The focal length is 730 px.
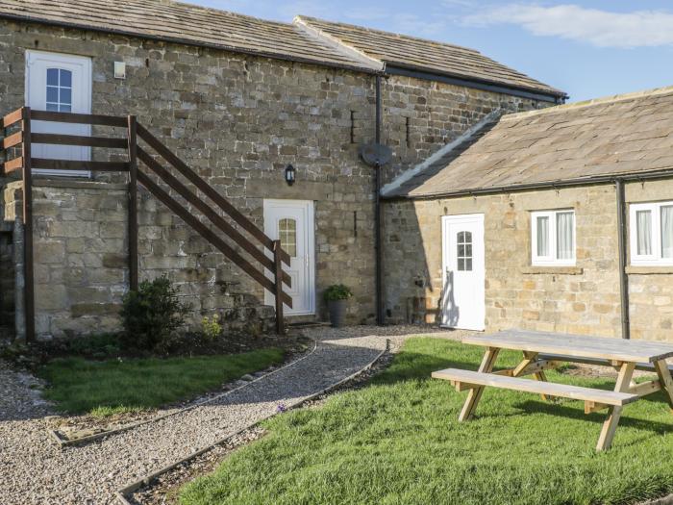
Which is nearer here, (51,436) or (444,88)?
(51,436)

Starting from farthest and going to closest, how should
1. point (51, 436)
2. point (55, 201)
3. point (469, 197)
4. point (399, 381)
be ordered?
point (469, 197), point (55, 201), point (399, 381), point (51, 436)

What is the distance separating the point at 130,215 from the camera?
34.2 feet

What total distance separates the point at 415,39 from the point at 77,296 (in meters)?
11.6

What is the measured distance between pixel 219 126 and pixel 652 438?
9478mm

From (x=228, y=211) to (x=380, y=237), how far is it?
4.55 metres

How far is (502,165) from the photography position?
1348 centimetres

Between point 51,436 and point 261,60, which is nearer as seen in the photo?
point 51,436

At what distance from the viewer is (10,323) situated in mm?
10797

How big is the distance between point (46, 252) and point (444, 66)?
32.7 ft

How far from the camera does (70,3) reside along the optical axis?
12.7 meters

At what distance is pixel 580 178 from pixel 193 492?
27.8 feet

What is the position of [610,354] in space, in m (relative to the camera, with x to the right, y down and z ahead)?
(2.22, 0.82, 5.90)

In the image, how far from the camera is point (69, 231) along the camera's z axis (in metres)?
10.1

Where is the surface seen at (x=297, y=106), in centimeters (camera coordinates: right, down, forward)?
(-76, -283, 1416)

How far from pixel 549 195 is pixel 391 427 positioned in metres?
6.81

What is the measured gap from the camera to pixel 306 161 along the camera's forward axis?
46.6ft

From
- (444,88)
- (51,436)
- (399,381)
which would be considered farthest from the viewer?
(444,88)

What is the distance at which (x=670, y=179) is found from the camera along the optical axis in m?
10.4

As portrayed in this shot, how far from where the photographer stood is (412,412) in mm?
6773

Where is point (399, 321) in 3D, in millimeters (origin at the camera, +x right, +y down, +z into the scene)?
(1278, 1405, 14812)

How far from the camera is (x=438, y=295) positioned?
14.0 metres

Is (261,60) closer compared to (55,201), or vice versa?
(55,201)
